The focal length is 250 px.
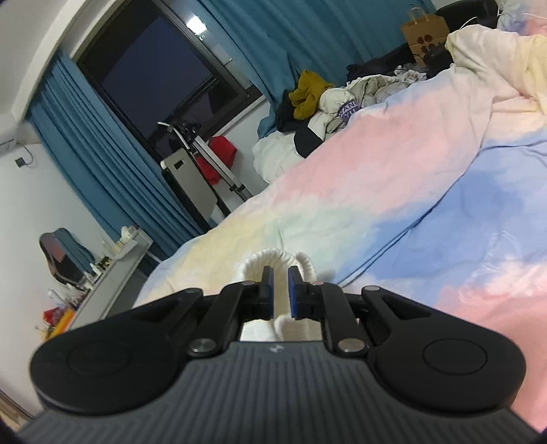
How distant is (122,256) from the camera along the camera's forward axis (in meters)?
1.54

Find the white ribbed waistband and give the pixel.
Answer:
(274, 261)

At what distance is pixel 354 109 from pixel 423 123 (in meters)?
0.64

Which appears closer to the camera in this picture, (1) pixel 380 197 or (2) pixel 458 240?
(2) pixel 458 240

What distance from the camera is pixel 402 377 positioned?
0.04 meters

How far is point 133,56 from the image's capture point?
151.6 centimetres

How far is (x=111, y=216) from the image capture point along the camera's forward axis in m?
1.93

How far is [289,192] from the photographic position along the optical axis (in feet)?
1.79

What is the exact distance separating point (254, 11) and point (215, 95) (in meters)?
0.70

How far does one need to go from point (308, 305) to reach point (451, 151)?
35.8 cm

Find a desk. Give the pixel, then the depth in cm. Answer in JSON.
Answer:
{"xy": [117, 274], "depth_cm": 143.8}

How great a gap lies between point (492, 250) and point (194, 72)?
1.99 metres

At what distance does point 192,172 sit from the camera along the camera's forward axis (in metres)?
1.25

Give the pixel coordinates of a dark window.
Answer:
(157, 79)

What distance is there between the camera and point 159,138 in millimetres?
1859

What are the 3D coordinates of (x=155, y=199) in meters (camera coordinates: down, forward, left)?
(-0.125, 1.869, 1.007)

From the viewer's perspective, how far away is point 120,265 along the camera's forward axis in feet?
4.94

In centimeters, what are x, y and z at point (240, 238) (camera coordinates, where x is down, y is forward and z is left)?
(5.1, 55.3, 9.0)

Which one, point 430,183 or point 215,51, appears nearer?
point 430,183

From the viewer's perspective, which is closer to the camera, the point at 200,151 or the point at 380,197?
the point at 380,197
